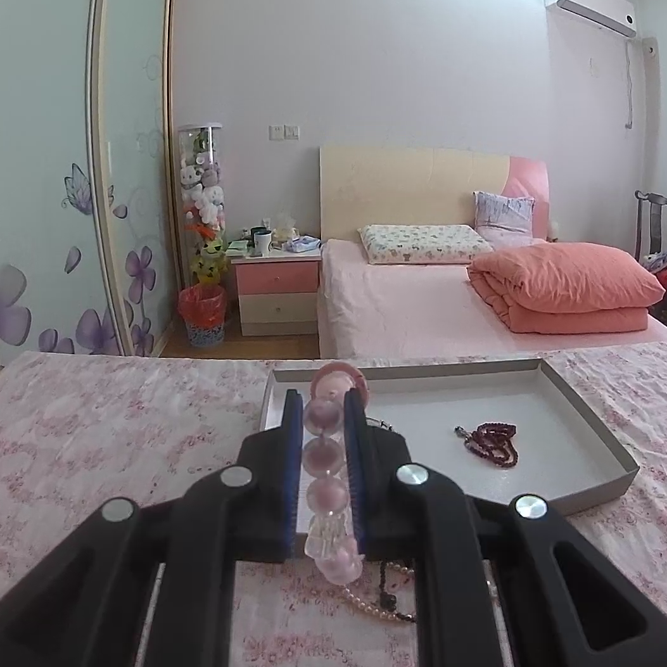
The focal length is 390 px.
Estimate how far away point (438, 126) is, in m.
2.055
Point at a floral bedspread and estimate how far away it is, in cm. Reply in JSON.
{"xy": [63, 434], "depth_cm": 32.8}
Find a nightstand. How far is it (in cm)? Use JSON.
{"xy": [277, 285], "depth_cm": 200.5}
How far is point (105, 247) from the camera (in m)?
1.371
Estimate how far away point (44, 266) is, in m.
0.993
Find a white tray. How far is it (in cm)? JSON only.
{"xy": [572, 463], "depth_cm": 28.9}
